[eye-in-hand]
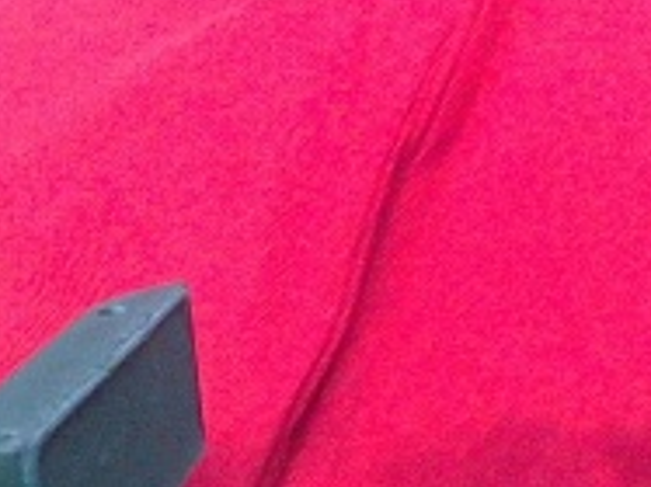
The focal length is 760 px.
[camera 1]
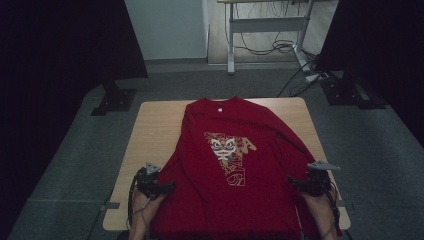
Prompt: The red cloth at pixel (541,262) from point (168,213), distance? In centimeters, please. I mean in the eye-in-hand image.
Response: 7.1

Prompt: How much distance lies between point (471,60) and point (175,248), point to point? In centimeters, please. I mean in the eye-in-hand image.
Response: 7.2

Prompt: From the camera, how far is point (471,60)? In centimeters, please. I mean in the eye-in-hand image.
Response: 15.9

